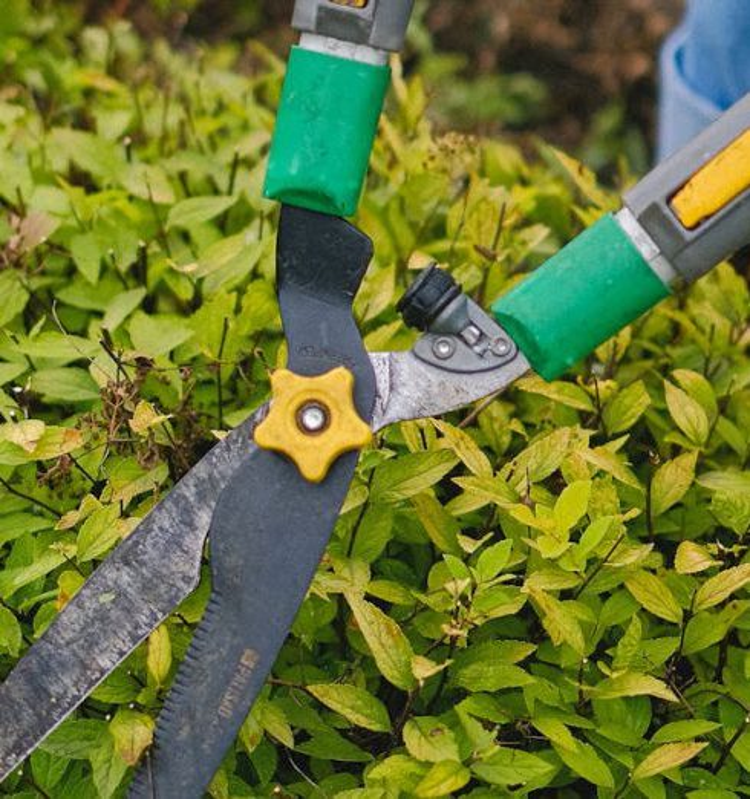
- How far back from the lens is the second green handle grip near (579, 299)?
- 28.6in.
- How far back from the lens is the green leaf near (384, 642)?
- 29.3in.
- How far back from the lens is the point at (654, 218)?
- 28.4in.
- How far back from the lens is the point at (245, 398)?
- 33.9in.
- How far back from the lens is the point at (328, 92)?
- 29.1in.
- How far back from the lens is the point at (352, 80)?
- 29.1in.
